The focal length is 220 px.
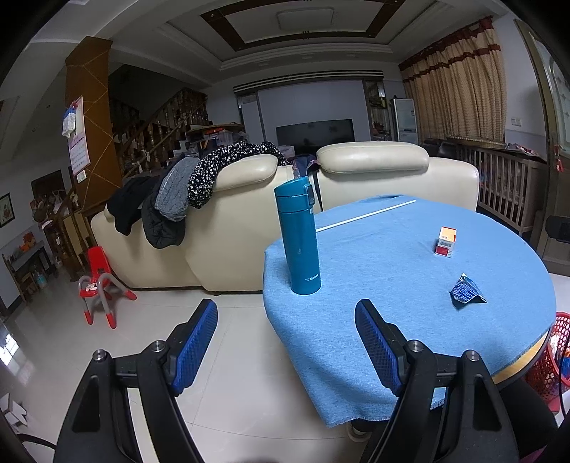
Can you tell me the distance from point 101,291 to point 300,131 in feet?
14.797

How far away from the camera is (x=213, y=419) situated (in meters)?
0.668

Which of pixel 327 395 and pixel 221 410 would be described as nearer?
pixel 327 395

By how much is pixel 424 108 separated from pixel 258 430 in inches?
201.79

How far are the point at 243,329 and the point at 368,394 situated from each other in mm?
1023

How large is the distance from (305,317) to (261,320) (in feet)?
2.899

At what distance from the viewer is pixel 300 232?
37.8cm

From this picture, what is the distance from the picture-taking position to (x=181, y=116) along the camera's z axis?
3.168 meters

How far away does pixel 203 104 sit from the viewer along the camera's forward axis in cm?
400.1

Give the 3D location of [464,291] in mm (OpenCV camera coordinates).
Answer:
(343, 89, 304)

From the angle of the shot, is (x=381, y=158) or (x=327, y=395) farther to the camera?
(x=381, y=158)

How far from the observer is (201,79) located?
3.366 metres

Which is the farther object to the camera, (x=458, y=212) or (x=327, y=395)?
(x=458, y=212)

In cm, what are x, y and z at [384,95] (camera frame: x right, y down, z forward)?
(226.6, -337.3, 373.1)

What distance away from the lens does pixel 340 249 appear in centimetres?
57.3

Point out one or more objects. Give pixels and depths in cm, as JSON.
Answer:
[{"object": "red stool", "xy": [100, 284], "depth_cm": 116.4}, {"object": "cream sofa", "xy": [232, 230], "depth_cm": 105.8}, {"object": "tall teal flask", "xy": [299, 237], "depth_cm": 38.2}, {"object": "crumpled blue wrapper", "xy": [465, 292], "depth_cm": 30.2}]

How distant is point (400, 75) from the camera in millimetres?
3396

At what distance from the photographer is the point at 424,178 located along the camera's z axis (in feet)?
2.708
